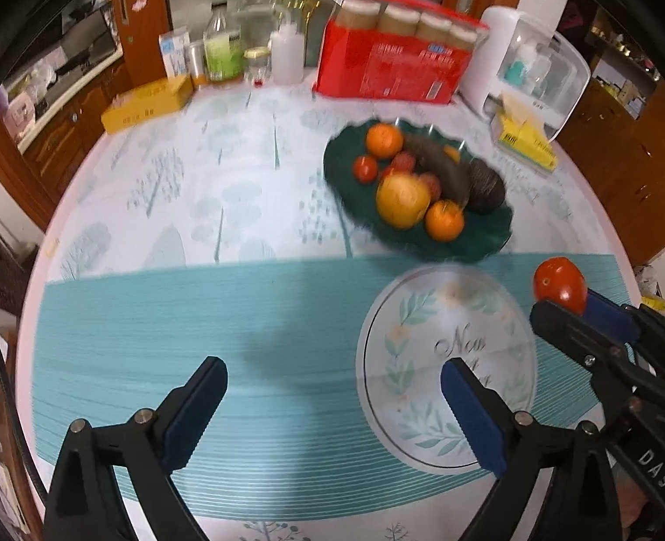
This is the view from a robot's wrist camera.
how much farther is the yellow box at (144, 105) compared to the spot at (335, 245) 7.5 centimeters
How far off is the green plate at (485, 242) from whoever took this picture? 26.1 centimeters
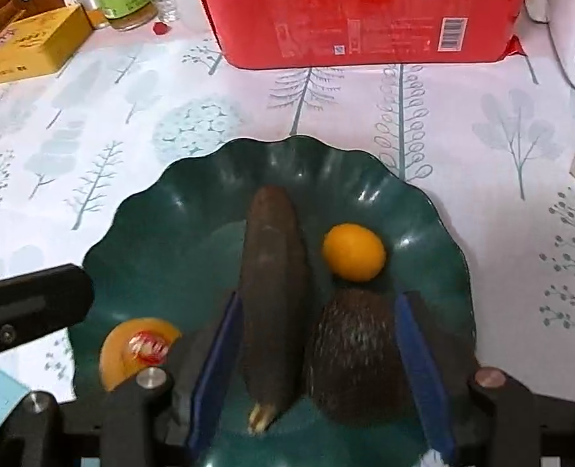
how much farther is the dark green scalloped plate at (199, 197) compared to the dark avocado at (361, 355) 11.3 centimeters
How far off is the stickered orange at (136, 355) from whoever took this picture? 18.3 centimeters
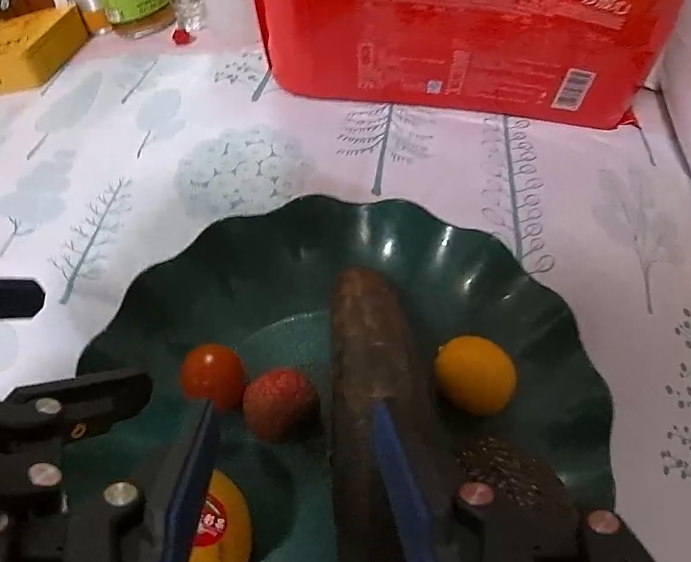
how much farther is the spot at (430, 93) compared to the orange at (215, 542) 16.1 centimeters
How far off is the spot at (126, 206) from whoever took this picture? 25.5 centimeters
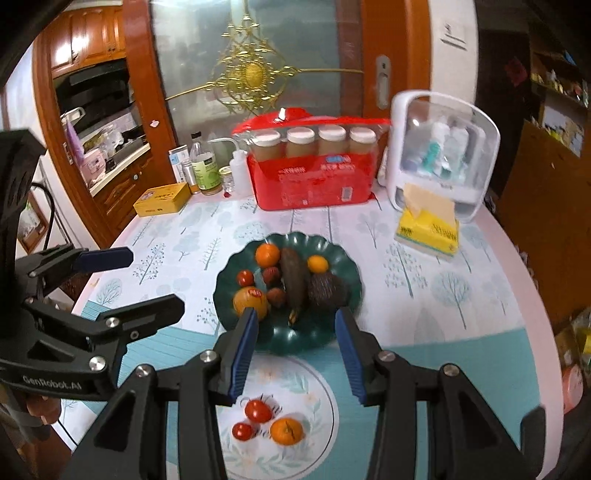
how much farther is the spot at (372, 257) compared to the dark green plate at (321, 334) 11.2 centimeters
How far off is the spot at (195, 380) from whoever took this picture? 6.3 centimeters
